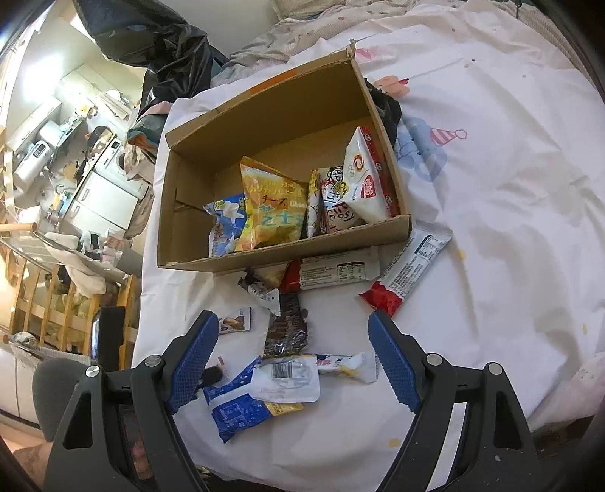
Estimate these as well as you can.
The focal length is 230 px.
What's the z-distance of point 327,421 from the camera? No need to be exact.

7 in.

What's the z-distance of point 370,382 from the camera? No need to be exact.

7 in.

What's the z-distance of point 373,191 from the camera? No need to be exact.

7 in.

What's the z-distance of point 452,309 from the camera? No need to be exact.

6 in.

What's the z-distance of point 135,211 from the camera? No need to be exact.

92 in.

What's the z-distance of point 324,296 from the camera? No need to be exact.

9 in.

